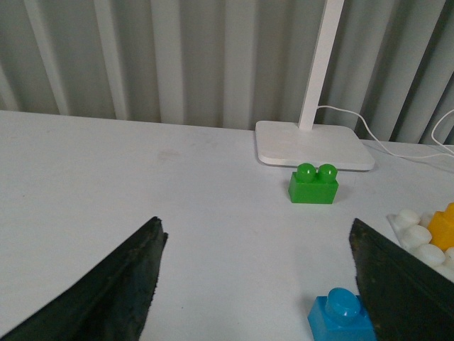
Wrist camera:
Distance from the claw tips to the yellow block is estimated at 358 mm.
